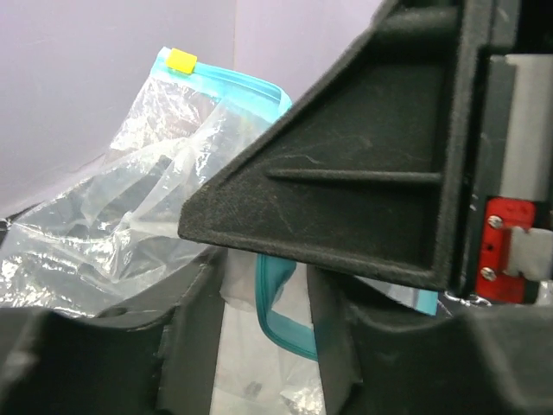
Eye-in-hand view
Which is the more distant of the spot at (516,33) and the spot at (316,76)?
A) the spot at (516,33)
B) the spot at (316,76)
B
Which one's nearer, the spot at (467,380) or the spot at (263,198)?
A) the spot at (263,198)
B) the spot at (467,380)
B
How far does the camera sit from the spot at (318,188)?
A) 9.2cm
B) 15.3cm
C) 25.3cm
A
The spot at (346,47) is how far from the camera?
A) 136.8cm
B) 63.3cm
B
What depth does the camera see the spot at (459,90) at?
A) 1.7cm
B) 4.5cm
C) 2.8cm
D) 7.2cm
D
